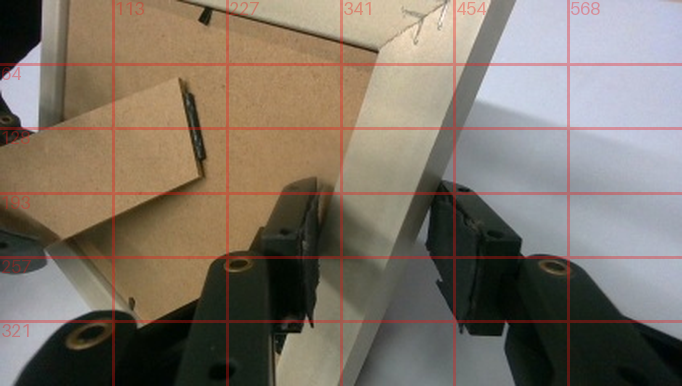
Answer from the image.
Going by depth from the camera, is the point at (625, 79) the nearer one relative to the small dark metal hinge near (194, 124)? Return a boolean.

false

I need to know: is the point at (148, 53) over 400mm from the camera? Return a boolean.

false

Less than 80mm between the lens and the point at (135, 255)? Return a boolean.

false

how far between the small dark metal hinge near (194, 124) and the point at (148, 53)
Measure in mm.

49

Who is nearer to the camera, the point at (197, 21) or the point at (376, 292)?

point at (376, 292)

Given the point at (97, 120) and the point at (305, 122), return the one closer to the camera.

point at (305, 122)

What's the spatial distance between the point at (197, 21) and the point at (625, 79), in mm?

215

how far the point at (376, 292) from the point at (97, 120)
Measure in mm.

155

